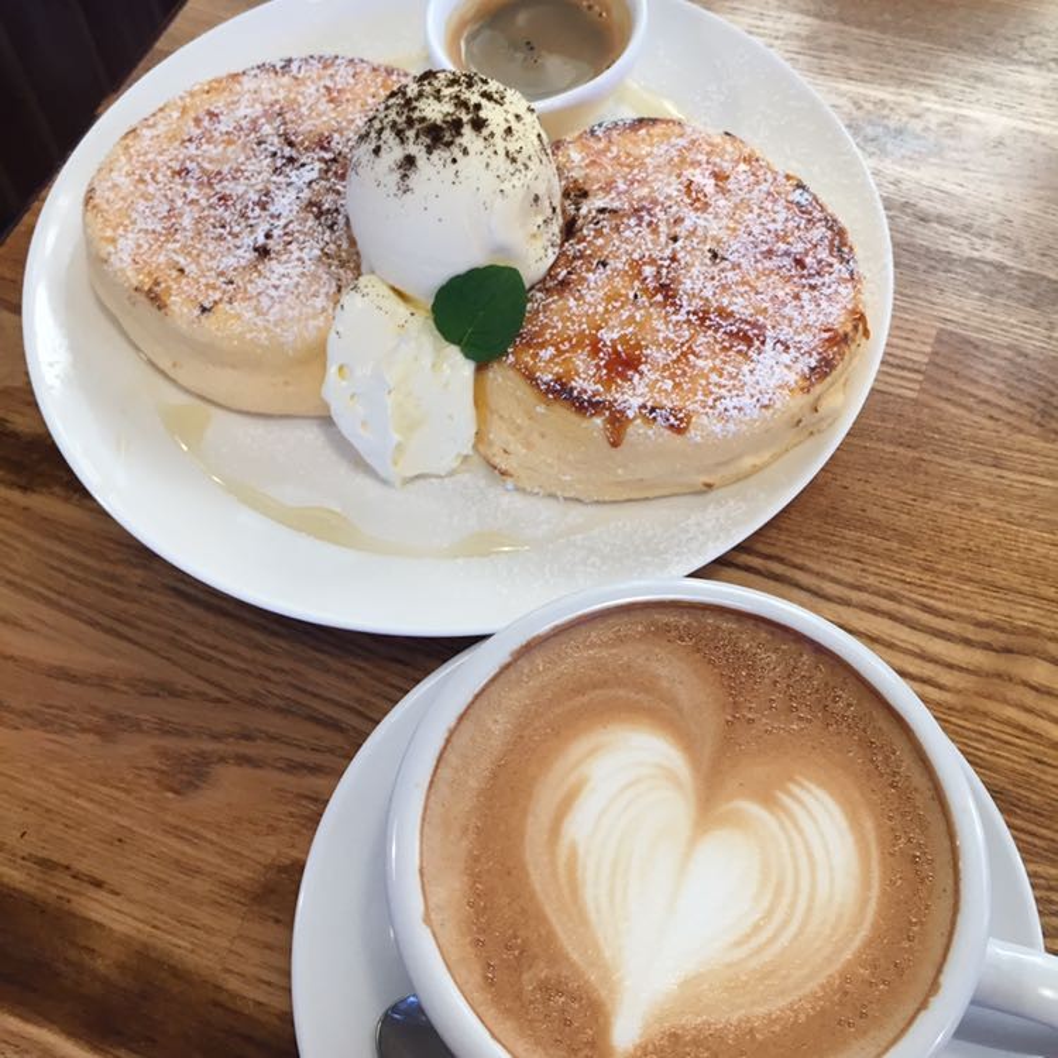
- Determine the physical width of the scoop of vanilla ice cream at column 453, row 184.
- around 6 cm
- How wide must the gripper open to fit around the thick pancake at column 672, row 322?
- around 10 cm
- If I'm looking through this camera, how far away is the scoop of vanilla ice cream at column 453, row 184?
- around 43 cm
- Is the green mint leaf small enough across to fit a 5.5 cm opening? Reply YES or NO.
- YES
